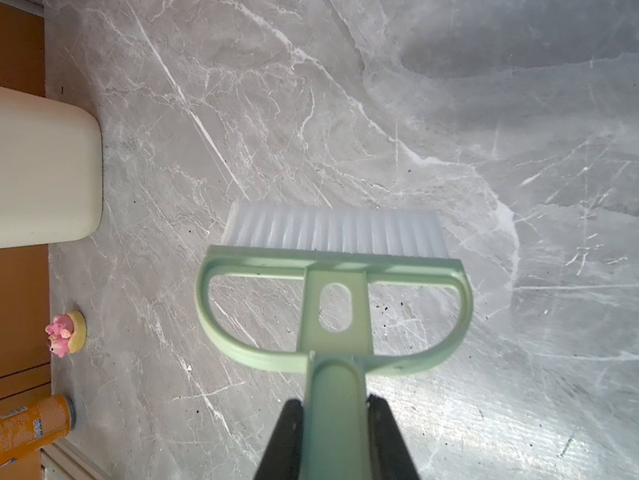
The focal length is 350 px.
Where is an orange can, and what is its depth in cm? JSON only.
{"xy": [35, 424], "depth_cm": 52.2}
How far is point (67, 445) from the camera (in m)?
0.59
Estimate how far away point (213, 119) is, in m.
0.37
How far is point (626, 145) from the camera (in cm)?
19.1
